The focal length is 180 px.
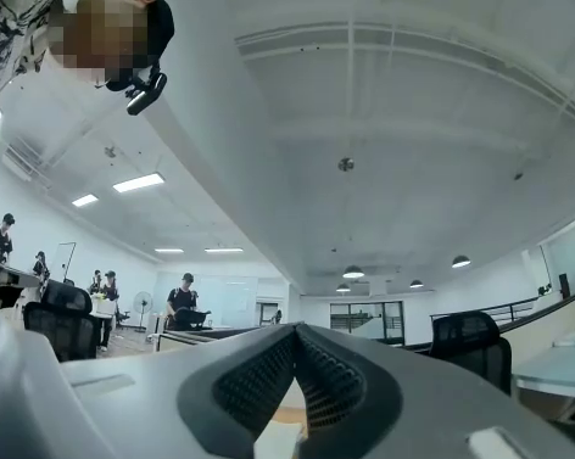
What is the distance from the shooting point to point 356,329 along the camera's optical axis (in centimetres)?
596.5

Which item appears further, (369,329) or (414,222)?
(369,329)

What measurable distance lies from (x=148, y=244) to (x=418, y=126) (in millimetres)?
7970

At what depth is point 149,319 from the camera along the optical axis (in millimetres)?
4884

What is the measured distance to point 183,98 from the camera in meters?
0.93

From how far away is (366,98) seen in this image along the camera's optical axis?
1.97 metres

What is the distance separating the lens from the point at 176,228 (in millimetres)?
5224

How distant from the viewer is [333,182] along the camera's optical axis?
3361 mm

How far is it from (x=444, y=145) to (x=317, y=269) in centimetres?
543.2

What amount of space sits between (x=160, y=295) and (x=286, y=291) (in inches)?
171.23

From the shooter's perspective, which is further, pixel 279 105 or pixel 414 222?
pixel 414 222

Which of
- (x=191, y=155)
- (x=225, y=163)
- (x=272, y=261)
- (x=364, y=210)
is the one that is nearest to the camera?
(x=191, y=155)

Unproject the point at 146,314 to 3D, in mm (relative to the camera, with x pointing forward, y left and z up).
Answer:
(5154, 4882, -2884)

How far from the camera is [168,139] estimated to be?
1.05 m

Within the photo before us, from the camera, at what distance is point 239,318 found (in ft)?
16.38

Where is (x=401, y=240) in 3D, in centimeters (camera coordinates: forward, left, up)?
(491.9, -339.5, -31.3)

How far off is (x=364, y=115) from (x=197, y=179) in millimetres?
2262

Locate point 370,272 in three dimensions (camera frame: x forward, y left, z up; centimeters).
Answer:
(659.1, -322.2, -164.5)

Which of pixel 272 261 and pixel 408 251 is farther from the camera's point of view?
pixel 408 251

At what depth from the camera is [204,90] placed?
1.11 m

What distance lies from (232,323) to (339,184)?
15.438ft

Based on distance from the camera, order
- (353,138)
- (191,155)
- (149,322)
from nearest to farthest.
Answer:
1. (191,155)
2. (353,138)
3. (149,322)

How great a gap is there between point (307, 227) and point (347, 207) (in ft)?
4.00
